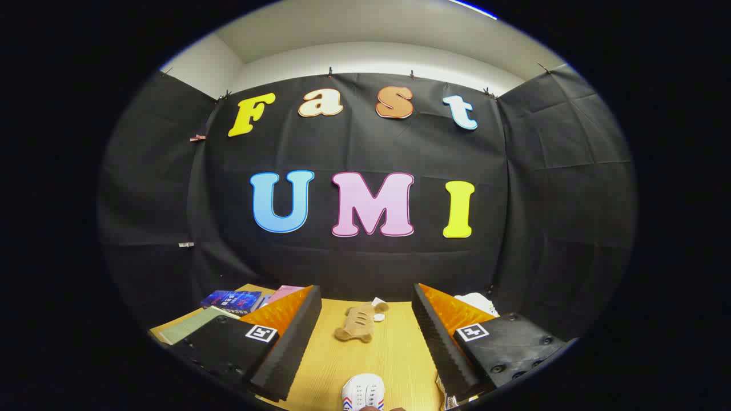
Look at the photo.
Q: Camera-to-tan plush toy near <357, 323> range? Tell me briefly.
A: Maybe 0.477 m.
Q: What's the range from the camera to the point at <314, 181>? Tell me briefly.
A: Approximately 0.818 m.
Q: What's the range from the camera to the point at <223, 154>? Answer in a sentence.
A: The depth is 0.794 m.
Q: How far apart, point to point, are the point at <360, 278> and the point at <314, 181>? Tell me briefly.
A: Roughly 0.554 m.
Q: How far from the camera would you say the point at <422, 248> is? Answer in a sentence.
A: The point at <422, 248> sits about 0.845 m away.
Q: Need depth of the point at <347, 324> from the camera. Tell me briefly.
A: 0.479 m from the camera.
